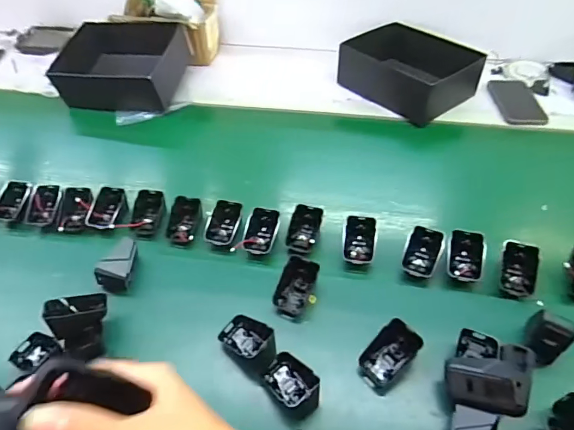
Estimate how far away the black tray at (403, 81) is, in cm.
87.9
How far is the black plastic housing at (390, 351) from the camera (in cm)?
47.7
